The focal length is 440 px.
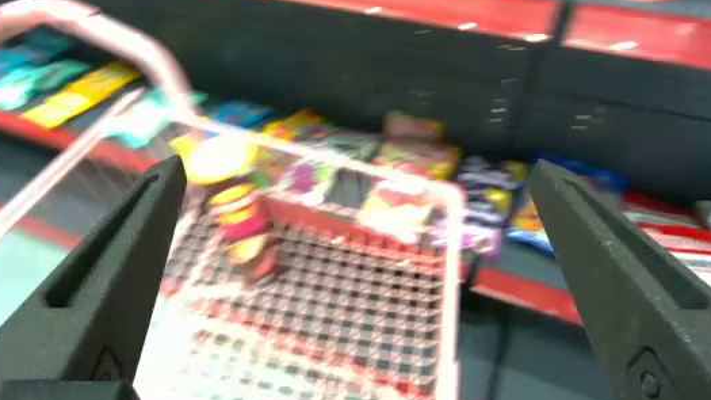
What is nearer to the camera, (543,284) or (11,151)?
(543,284)

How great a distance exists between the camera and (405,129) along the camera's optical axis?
2.953 ft

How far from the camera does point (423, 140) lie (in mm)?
898

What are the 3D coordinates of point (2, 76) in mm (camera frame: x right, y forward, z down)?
(-825, 958, -288)

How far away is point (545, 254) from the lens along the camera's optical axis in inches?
27.44

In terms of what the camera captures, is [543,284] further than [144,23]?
No

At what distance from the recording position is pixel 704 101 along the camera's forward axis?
71.4 centimetres

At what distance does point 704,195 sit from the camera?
2.682 ft

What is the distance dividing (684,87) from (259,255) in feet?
2.298

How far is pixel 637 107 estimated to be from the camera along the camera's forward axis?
2.462 ft

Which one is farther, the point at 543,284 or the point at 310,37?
the point at 310,37

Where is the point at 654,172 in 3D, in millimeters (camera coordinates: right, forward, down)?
(538, 817, -49)

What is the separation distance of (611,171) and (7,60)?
1361 millimetres

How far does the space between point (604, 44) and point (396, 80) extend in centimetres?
47.4

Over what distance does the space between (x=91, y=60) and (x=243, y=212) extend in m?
0.872

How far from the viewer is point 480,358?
1004mm

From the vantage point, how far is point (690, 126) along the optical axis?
745 millimetres

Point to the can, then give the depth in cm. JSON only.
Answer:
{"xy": [233, 206], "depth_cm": 44.8}
